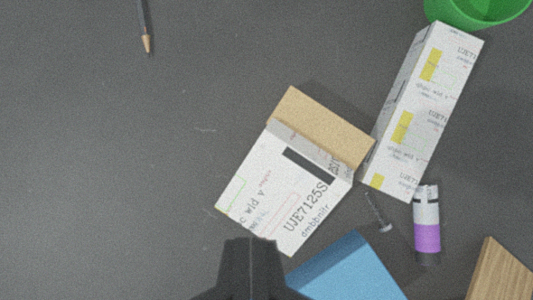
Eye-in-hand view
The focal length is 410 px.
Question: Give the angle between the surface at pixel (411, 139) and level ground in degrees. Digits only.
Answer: 0

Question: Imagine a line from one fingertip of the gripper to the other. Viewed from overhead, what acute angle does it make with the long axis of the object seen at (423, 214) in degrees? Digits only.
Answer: 88

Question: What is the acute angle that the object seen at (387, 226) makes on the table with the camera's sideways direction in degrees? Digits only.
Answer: 61

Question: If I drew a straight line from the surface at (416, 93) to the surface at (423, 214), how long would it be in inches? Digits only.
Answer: 4.3

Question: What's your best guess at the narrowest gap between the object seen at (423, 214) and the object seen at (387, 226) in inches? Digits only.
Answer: 0.7

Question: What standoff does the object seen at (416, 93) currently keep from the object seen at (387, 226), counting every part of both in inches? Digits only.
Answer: 0.2

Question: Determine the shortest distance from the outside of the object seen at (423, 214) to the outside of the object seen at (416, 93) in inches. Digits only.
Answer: 0.4

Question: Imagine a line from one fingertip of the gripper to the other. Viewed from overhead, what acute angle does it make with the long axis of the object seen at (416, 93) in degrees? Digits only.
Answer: 65

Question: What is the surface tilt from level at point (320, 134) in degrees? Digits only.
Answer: 0

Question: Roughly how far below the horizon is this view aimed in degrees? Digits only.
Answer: 88

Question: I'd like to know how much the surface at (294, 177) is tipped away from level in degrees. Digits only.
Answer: 27

